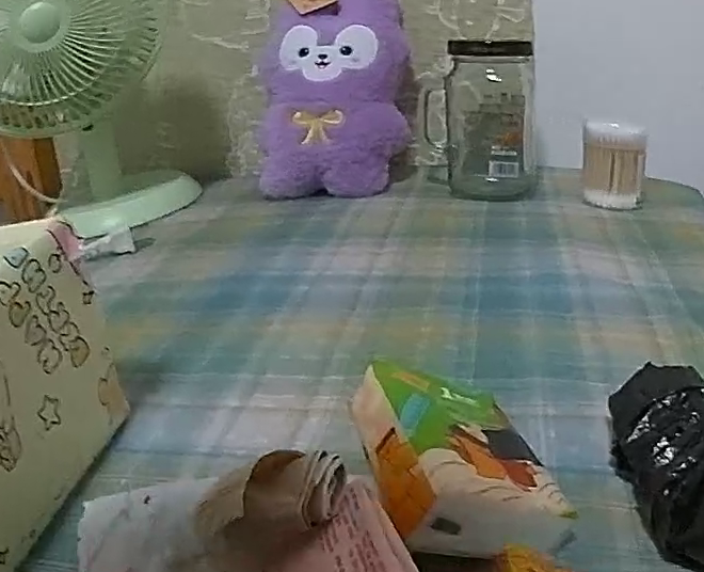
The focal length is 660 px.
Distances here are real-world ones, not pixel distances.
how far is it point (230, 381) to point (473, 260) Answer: 19.3 centimetres
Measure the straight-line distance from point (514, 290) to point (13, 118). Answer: 45.2 centimetres
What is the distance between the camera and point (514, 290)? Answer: 38.2 centimetres
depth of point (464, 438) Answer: 19.7 centimetres
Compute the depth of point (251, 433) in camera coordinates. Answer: 26.9 centimetres
